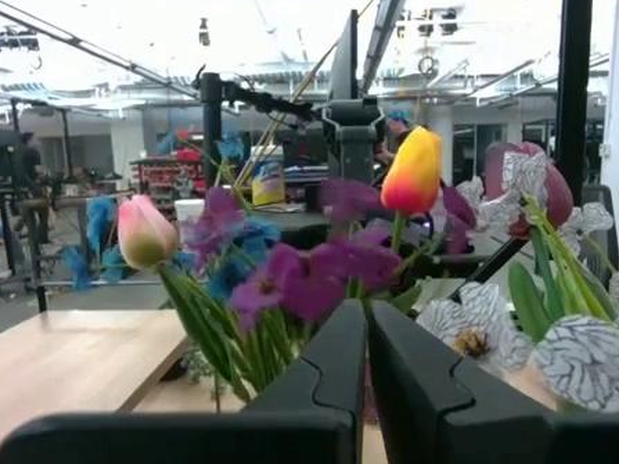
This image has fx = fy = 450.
Find the distance between the spot at x=29, y=328 and the camera. Answer in a sentence. -> It's roughly 459 millimetres from the lens.
What distance separates the spot at x=306, y=111 from the camera? Answer in a sentence. -> It's roughly 1281 millimetres from the lens.
How far does the spot at x=133, y=323 lie from the point of view of this shot? Answer in a sentence. -> I'd say 465 millimetres.
